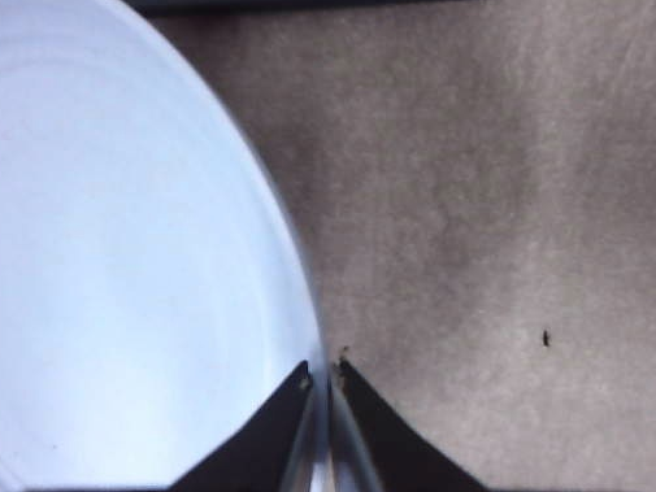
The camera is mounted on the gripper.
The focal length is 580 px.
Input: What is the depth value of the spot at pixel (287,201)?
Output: Roughly 9.7 in
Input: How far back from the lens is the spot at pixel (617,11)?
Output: Roughly 8.1 in
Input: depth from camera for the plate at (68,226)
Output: Roughly 7.1 in
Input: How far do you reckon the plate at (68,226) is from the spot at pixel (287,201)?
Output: Roughly 3.6 in
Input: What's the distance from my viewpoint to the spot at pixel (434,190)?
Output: Roughly 8.9 in
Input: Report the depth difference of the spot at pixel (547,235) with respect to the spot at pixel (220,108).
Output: Roughly 2.8 in
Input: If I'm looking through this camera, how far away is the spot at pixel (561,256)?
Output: Roughly 8.3 in
